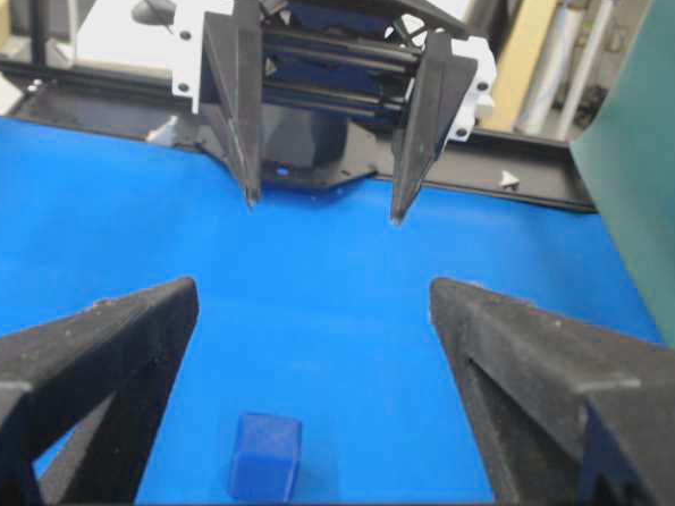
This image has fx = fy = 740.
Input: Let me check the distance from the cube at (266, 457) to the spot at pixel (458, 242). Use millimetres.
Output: 387 mm
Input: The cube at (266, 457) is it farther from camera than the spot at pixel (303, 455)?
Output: no
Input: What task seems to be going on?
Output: Reaching to pick something up
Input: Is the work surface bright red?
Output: No, it's blue.
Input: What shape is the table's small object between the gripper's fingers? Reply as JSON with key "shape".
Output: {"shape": "block"}
